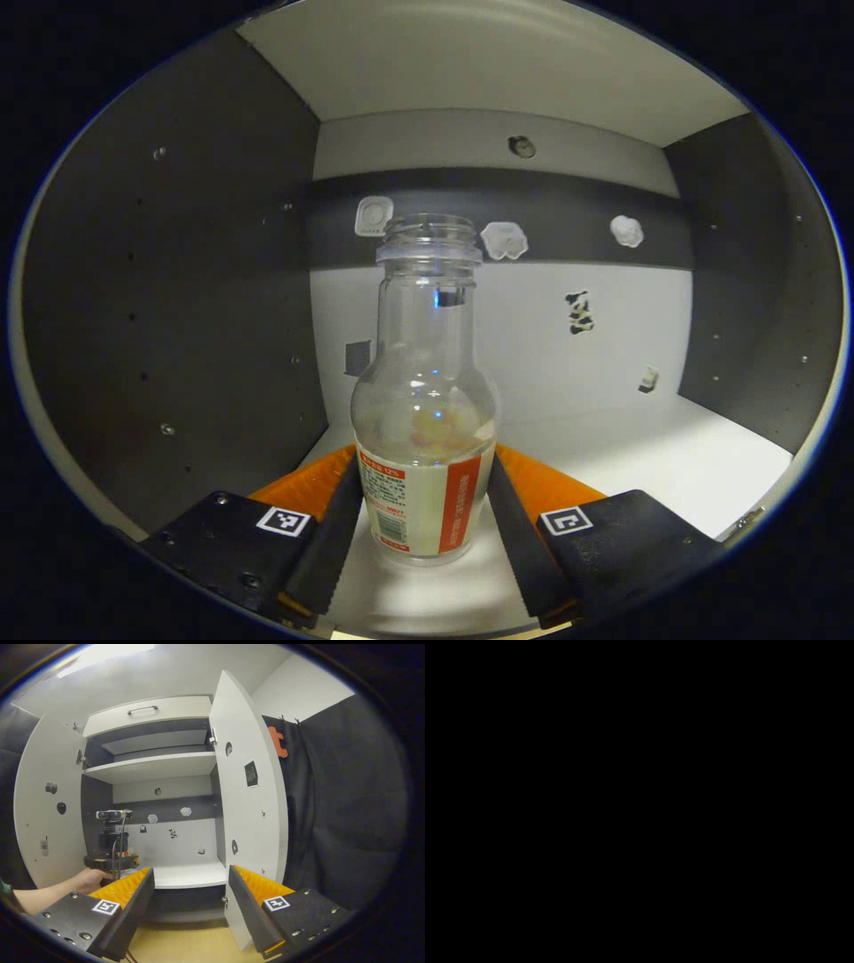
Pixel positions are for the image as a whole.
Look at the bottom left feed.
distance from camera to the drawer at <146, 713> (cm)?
about 39.7 cm
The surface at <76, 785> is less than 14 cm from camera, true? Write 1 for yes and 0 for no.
0
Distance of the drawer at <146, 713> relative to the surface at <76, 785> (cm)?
about 37.6 cm
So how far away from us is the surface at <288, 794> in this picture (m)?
about 0.886 m
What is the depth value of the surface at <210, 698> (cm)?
about 45.0 cm
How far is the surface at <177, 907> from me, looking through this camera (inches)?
about 20.0 in
